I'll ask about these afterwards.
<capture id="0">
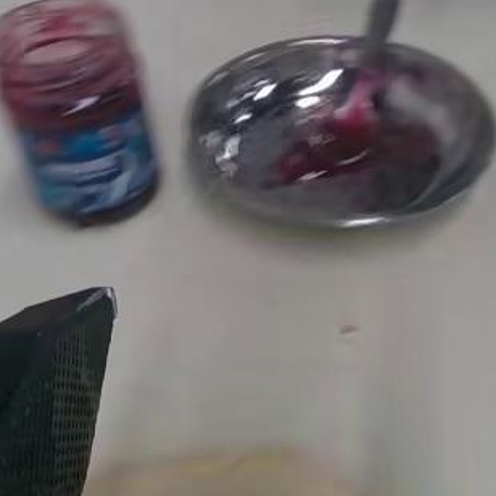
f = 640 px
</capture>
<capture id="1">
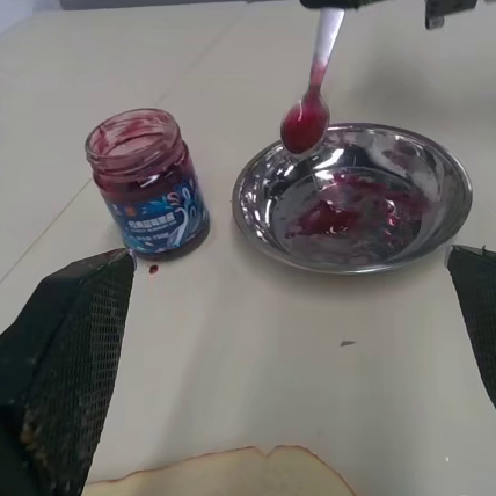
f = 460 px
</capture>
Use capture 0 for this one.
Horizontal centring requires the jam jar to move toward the right.
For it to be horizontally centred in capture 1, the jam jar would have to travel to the right.
